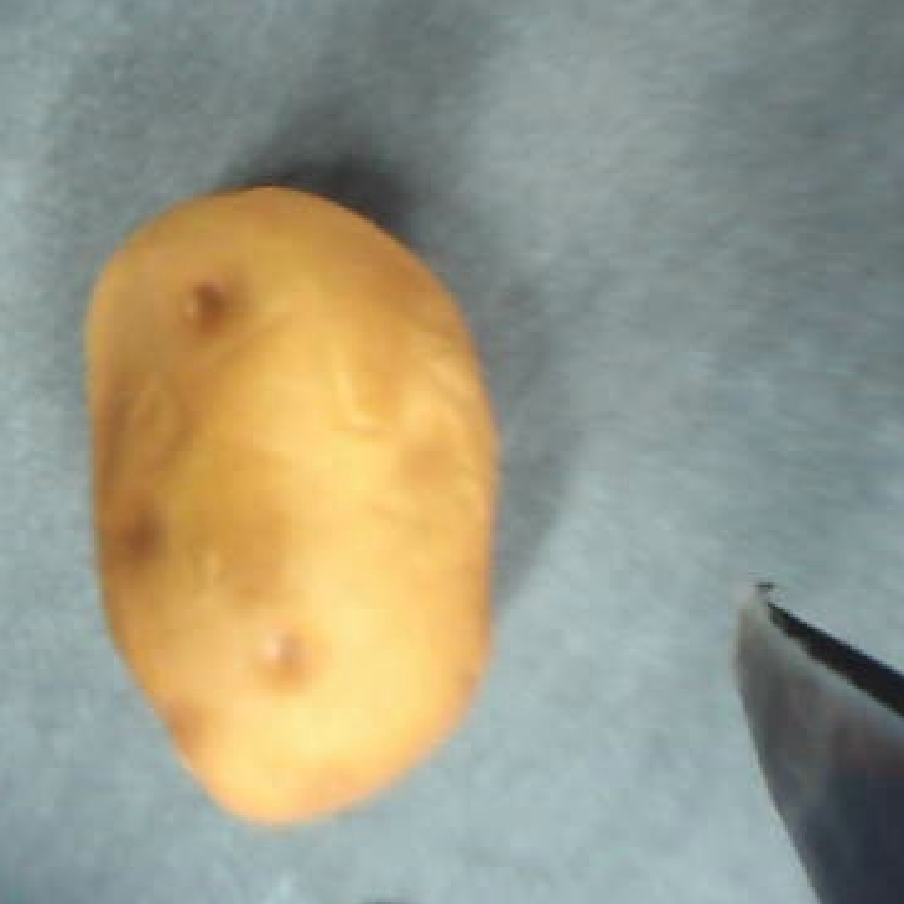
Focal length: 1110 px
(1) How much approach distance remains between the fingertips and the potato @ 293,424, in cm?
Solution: 1.8 cm
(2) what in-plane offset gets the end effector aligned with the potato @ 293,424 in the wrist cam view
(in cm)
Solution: 1.0 cm left / 1.8 cm up
